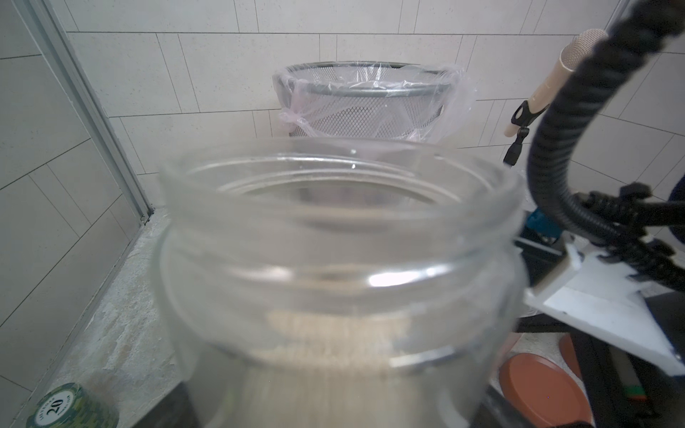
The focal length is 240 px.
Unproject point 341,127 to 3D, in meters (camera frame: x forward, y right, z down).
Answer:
(0.297, 0.011, -0.113)

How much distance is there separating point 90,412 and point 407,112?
17.79 inches

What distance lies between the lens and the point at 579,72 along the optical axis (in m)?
0.067

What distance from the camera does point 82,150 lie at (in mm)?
428

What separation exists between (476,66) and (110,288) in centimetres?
91.5

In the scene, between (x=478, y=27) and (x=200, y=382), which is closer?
(x=200, y=382)

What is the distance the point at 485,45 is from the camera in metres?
0.594

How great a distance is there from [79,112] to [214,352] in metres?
0.574

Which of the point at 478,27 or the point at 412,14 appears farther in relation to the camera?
the point at 478,27

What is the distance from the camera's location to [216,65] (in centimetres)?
52.7

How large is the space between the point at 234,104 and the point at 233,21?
15.0cm

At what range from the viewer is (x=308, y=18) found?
0.498m

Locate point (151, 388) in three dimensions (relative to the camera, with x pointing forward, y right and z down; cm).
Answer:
(28.8, -21.9, 18.5)

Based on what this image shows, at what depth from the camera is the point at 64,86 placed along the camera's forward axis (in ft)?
1.318

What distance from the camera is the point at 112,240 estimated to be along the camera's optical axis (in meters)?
0.478

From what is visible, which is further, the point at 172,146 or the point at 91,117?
the point at 172,146

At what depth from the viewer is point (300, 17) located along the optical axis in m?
0.498

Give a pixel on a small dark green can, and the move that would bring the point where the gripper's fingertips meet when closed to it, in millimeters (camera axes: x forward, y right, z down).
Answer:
[70,407], offset (124, -243, 108)

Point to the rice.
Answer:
(334,334)
